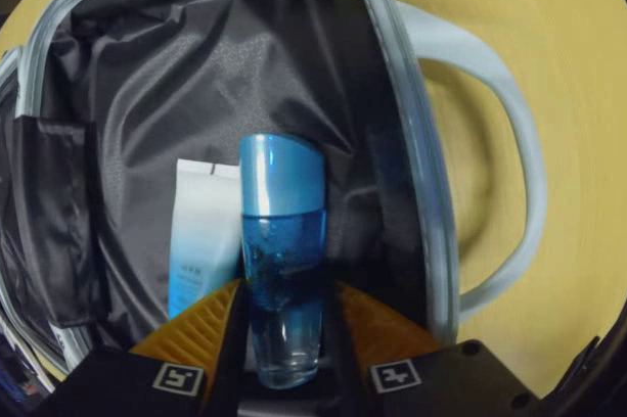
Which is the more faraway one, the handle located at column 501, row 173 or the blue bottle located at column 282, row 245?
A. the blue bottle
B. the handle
B.
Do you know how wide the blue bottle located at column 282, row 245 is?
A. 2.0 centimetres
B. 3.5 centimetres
B.
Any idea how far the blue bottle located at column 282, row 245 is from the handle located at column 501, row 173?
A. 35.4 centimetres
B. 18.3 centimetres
B.
